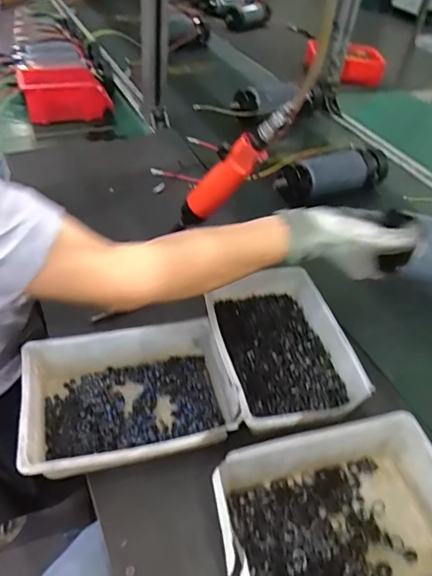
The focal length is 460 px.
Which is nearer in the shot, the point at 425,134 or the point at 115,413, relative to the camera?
the point at 115,413

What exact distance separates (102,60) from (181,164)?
1.285 ft

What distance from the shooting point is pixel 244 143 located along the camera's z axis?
0.552 metres

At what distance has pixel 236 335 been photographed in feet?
1.836

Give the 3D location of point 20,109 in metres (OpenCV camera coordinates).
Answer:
(-0.441, -0.404, 1.043)

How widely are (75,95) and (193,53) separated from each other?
2.141 feet

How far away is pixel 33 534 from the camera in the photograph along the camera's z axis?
3.499 ft

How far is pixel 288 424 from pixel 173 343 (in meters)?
0.161

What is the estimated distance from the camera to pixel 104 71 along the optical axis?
1.101 metres

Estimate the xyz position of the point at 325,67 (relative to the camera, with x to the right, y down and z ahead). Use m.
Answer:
(0.263, -0.533, 1.114)

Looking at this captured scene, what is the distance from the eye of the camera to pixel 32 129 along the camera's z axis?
0.981 meters

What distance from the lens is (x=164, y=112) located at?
1.014m

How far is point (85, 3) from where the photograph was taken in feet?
5.313

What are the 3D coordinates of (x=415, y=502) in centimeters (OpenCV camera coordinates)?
(18.8, 20.2, 43.5)

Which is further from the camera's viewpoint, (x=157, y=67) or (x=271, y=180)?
(x=157, y=67)

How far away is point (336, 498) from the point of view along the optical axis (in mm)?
435

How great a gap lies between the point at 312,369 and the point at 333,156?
1.505ft

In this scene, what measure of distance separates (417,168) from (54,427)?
0.896 meters

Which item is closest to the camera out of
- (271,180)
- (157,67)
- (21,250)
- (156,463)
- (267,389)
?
(21,250)

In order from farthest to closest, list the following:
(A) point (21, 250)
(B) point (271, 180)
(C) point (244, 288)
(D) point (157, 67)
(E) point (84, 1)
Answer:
(E) point (84, 1) > (D) point (157, 67) > (B) point (271, 180) > (C) point (244, 288) > (A) point (21, 250)

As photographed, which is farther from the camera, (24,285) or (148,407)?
(148,407)

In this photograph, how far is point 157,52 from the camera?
0.934m

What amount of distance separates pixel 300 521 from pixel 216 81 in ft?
4.282
